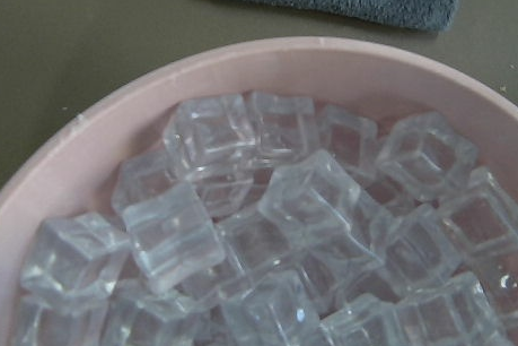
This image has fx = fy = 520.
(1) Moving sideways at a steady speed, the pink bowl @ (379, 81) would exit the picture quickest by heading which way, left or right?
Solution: right
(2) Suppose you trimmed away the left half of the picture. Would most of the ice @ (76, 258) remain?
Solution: no
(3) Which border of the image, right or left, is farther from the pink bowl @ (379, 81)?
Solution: left
